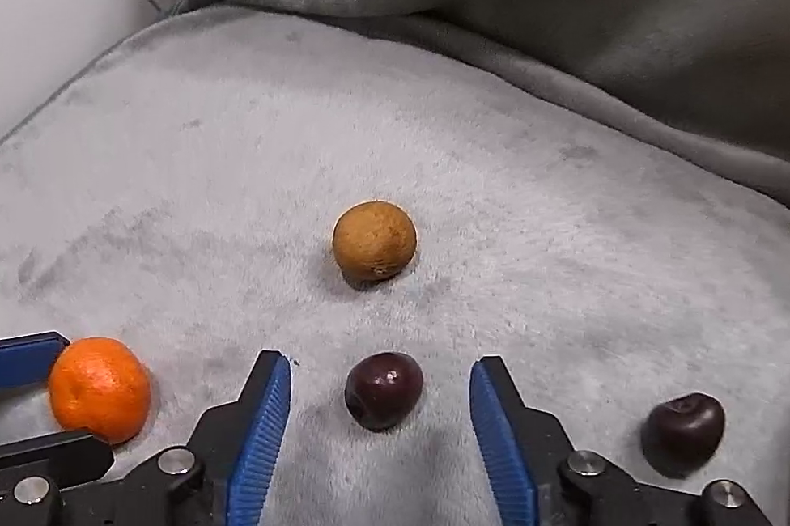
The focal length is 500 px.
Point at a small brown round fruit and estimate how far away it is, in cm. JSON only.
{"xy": [373, 243], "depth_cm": 16.1}
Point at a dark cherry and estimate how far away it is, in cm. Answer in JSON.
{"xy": [382, 388], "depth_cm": 13.2}
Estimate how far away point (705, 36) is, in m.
0.161
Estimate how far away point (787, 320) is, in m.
0.135
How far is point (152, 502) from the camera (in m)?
0.064
